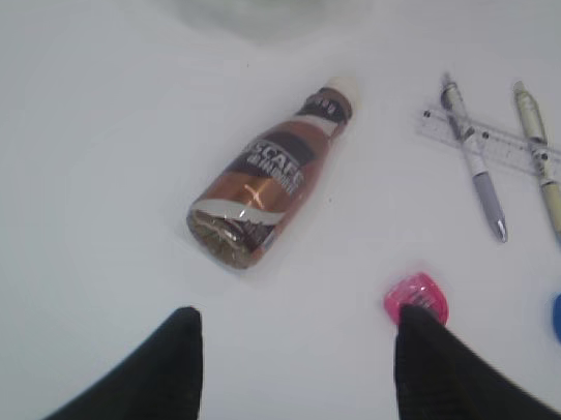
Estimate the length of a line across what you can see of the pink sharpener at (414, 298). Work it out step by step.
Actual size ≈ 4.2 cm
Opposite edges: (384, 298), (445, 298)
Apparent size = 445 - 384 = 61 px
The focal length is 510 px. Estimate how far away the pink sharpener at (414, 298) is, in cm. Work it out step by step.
Depth = focal length · actual size / apparent size = 510 · 4.2 / 61 = 35.1 cm
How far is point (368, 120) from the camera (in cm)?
41.7
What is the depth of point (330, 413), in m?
0.338
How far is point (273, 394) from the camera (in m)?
0.338
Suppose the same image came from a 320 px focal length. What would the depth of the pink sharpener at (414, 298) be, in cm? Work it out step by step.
Depth = focal length · actual size / apparent size = 320 · 4.2 / 61 = 22.0 cm
